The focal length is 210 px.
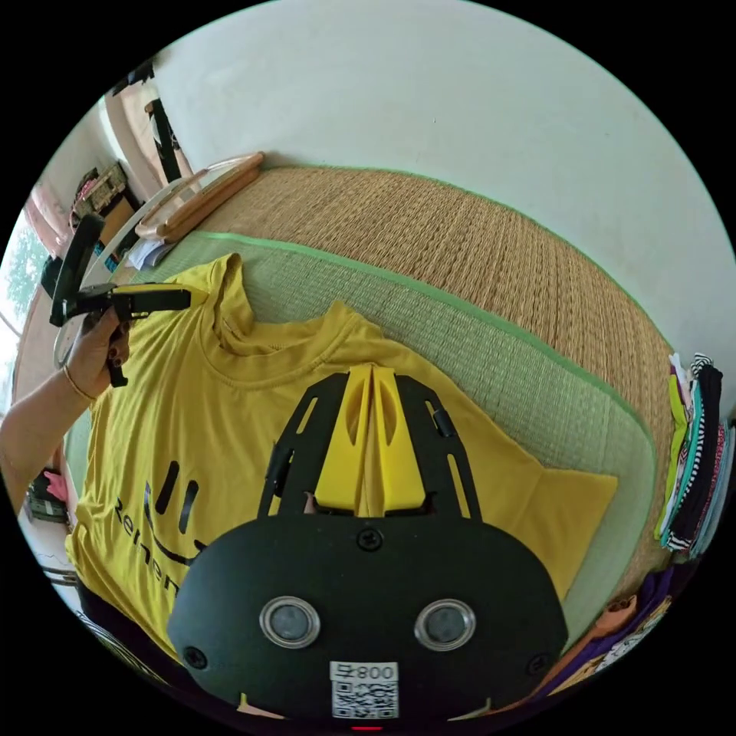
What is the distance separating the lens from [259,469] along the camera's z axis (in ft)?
0.56

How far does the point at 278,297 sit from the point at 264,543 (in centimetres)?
24.3

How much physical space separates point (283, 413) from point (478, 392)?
0.18 meters

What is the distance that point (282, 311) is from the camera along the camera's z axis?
0.22 meters

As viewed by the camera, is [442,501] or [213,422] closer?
[442,501]

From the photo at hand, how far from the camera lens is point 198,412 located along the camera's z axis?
0.19 metres

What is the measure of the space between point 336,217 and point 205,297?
0.719ft

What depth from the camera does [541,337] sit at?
19.7cm

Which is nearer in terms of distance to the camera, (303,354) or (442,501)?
(442,501)

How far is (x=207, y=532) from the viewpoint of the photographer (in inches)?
5.99

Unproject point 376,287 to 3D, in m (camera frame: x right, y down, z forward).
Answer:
(0.005, -0.093, 0.223)

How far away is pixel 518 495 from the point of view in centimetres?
14.8

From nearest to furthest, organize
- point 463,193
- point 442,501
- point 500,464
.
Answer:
point 442,501
point 500,464
point 463,193

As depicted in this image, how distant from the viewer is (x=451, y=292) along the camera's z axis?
218 millimetres

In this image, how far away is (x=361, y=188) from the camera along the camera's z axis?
292mm

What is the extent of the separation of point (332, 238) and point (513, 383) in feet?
0.92

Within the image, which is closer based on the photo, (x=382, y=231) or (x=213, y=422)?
(x=213, y=422)

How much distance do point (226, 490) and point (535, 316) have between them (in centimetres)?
38.8

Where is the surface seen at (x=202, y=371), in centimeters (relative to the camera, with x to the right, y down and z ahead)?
(-19.7, -0.1, 20.4)

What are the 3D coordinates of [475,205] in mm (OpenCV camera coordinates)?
(174, -279, 268)

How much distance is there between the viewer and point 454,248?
0.24 metres

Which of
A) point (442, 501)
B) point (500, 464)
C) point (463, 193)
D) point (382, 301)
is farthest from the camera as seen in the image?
point (463, 193)

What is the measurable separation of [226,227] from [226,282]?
18.3cm
